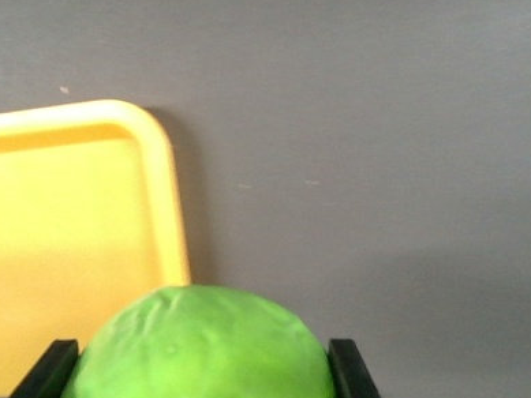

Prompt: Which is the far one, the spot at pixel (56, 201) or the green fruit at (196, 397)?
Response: I'd go with the spot at pixel (56, 201).

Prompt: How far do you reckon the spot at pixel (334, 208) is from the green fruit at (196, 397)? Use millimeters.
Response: My estimate is 235 millimeters.

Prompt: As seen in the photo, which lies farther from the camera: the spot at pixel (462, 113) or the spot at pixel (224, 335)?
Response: The farther one is the spot at pixel (462, 113).

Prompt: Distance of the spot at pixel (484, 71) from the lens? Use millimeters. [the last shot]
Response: It's about 322 millimeters away.

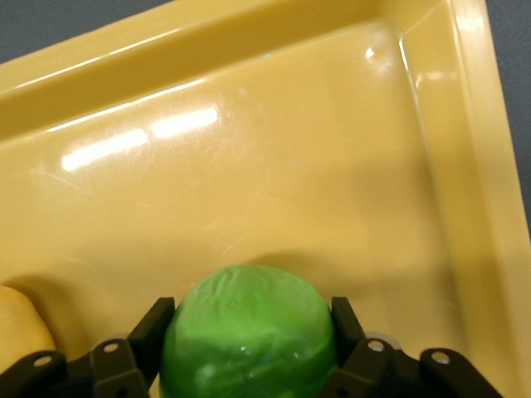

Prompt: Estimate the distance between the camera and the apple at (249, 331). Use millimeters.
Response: It's roughly 108 millimeters from the lens.

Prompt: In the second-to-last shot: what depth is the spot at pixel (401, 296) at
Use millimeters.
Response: Roughly 344 millimeters from the viewpoint.

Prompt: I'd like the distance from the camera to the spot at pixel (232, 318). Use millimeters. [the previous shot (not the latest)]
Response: 132 millimeters, roughly.

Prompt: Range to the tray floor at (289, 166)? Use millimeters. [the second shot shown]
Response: 170 millimeters or so.

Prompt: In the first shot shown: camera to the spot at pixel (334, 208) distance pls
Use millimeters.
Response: About 338 millimeters from the camera.

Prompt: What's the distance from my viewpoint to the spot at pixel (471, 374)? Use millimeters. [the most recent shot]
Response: Maybe 94 millimeters.

